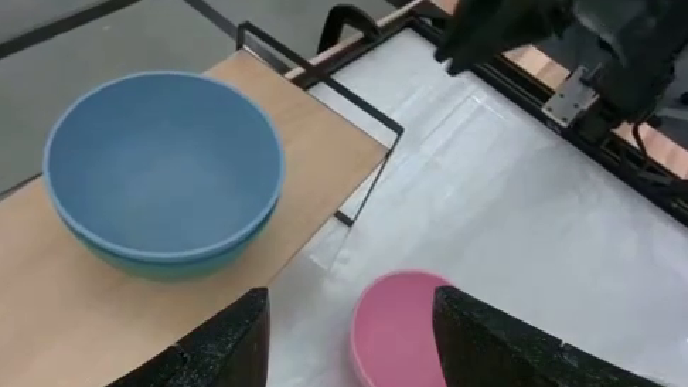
**Sideways distance, fingertips to the bowl @ column 166, row 169? Give it in inches. Number only. Use signs: + is right.**
-4.5

**Distance from the jaw tips to the bowl @ column 166, row 169 along the approach axis? Give it in inches. Number only.**
8.9

